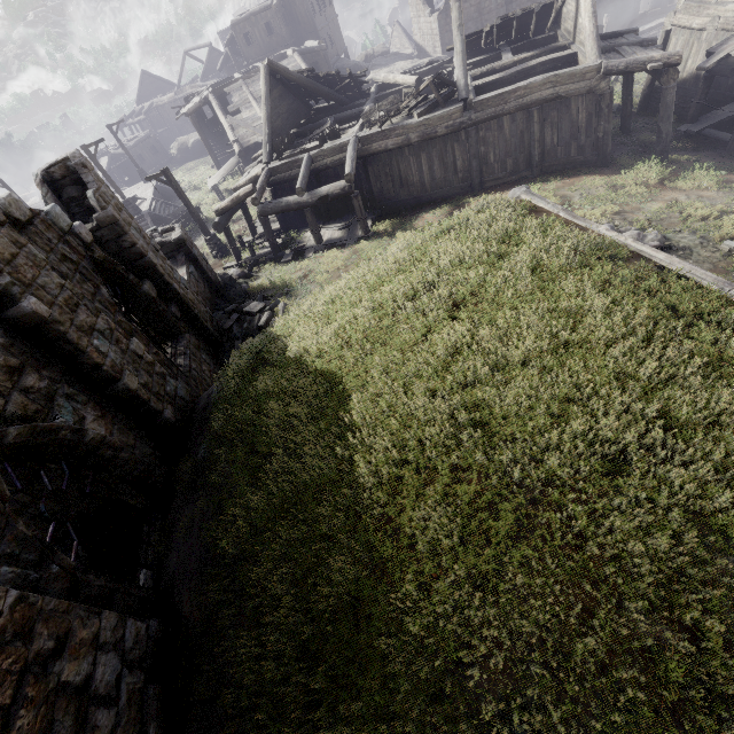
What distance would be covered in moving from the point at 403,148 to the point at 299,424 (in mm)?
15321

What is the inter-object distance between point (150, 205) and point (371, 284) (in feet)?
96.4

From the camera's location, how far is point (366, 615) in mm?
3070

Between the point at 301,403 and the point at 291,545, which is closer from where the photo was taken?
the point at 291,545

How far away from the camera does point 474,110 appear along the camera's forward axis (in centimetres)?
1438

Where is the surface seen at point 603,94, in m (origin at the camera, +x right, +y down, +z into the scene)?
(8.59, -9.87, 13.30)

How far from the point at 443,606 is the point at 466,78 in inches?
713

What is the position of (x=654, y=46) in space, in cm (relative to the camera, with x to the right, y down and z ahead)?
(1068, -1191, 1364)

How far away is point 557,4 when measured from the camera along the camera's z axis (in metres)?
16.6

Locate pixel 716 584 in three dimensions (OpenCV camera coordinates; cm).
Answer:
(229, 143, 241)

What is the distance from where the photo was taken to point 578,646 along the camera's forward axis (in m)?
2.36

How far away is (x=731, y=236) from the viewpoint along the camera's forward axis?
9914 millimetres

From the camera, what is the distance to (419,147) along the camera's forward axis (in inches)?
615

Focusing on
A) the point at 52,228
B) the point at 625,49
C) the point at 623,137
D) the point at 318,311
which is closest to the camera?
the point at 318,311

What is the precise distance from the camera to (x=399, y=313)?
5117 millimetres

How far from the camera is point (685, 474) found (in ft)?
8.87

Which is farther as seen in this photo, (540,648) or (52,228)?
(52,228)

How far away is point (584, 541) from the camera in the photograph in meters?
2.77

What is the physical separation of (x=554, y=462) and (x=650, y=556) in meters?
0.85

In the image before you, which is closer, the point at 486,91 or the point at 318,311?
the point at 318,311

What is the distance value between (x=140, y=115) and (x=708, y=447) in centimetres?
6936

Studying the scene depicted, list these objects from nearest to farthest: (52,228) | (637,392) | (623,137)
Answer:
(637,392)
(52,228)
(623,137)

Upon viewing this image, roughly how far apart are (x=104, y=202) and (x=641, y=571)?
11.7 meters
